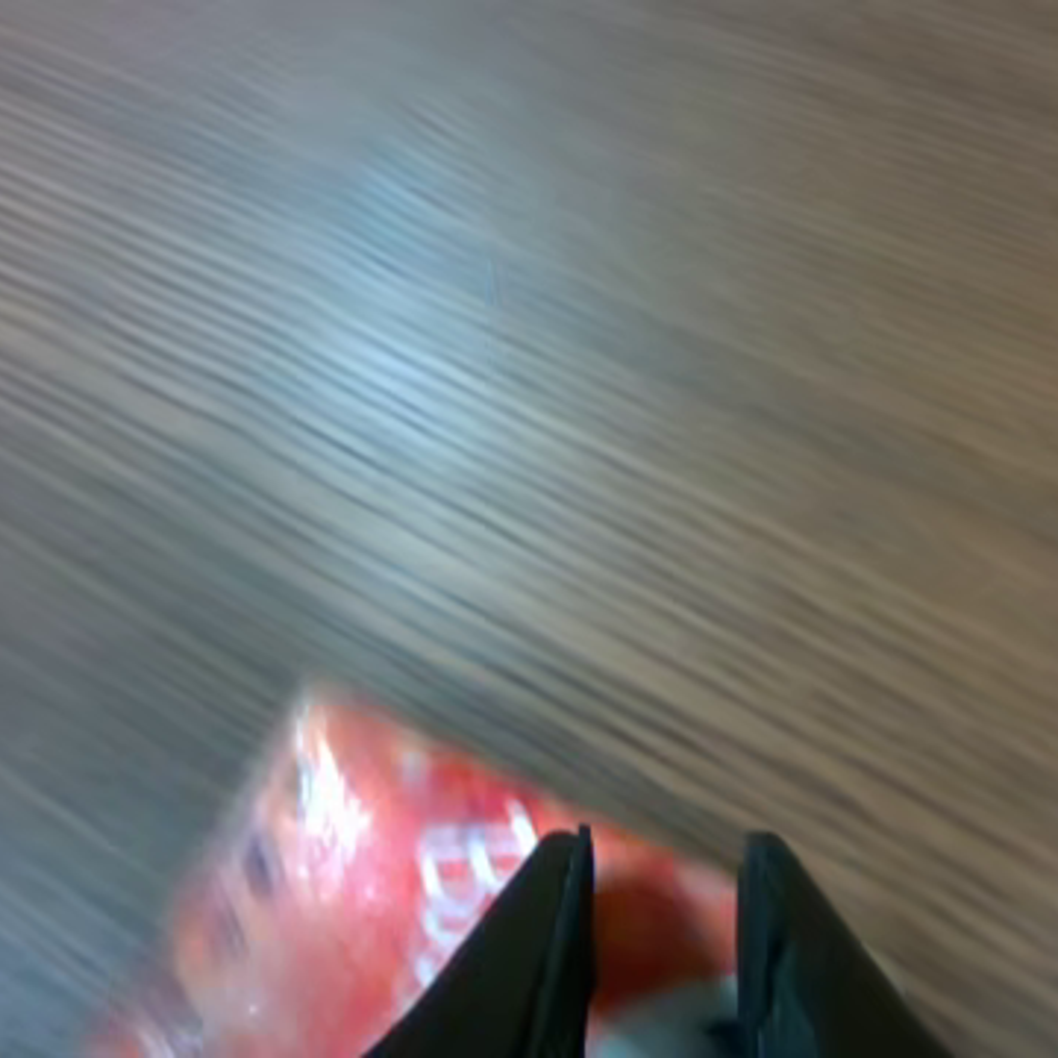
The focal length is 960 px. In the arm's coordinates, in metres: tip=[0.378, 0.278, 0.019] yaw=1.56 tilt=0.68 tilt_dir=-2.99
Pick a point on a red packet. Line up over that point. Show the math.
Red packet: at (368, 850)
Going straight down, the gripper lands at: (691, 850)
Offset right in the picture ≈ -0.043 m
Offset up in the picture ≈ 0.000 m
Picture right, in the arm's axes = (cos(yaw), sin(yaw)) = (cos(1.56), sin(1.56)) = (0.011, 1.000)
Picture up, in the arm's axes = (-sin(yaw), cos(yaw)) = (-1.000, 0.011)
Move = offset right × picture right + offset up × picture up = -0.043 × (0.011, 1.000) + 0.000 × (-1.000, 0.011) = (0.000, -0.043) m
Target = tip + move = (0.378, 0.278) + (0.000, -0.043) = (0.378, 0.235) m
Distance to move = √(0.000² + (-0.043)²) = 0.043 m
Already lined up (within 0.02 m)? 0.043 ≥ 0.02, so no
